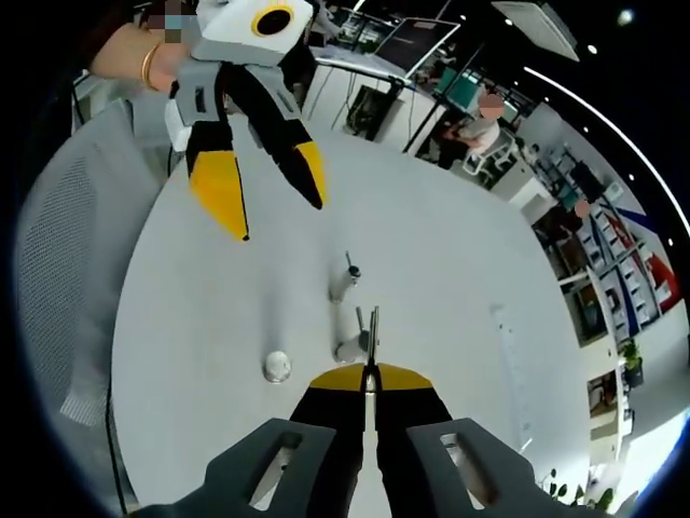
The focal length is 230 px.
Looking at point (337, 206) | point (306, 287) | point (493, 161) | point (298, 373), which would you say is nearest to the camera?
point (298, 373)

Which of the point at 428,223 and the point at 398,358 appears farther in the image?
the point at 428,223

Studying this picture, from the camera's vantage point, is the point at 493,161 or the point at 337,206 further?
the point at 493,161

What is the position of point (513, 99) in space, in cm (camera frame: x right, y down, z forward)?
(329.9, -350.0, 305.5)

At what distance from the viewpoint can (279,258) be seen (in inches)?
10.36

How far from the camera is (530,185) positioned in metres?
2.495

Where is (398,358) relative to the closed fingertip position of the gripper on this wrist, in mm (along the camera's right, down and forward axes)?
(44, 51, 130)

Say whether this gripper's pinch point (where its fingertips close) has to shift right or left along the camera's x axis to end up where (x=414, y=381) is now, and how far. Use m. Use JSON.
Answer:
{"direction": "right", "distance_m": 0.020}

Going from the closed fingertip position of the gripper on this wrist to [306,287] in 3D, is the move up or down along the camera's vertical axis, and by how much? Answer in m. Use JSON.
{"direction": "up", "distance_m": 0.035}

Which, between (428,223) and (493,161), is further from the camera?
(493,161)

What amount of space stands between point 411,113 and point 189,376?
2193 millimetres

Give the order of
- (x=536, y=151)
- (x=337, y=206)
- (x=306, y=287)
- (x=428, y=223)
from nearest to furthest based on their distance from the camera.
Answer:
(x=306, y=287) → (x=337, y=206) → (x=428, y=223) → (x=536, y=151)

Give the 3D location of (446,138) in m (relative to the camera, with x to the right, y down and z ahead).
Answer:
(0.898, -1.279, 1.960)

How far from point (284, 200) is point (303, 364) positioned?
0.225m

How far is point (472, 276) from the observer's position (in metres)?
0.401

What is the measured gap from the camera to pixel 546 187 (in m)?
2.666

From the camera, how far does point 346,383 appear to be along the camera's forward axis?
0.086 metres

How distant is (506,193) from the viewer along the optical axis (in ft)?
9.185

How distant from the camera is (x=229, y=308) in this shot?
0.683 feet

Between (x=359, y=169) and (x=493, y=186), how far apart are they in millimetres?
3532

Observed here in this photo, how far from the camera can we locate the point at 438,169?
602 mm

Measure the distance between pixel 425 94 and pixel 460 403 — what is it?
228.6cm

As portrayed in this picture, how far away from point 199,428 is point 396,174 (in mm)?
548

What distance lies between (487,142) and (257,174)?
2.324m

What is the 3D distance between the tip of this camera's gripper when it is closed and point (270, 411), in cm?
12.6

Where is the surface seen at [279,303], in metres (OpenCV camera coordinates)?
(-0.085, 0.042, 0.235)

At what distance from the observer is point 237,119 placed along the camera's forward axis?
0.382 m
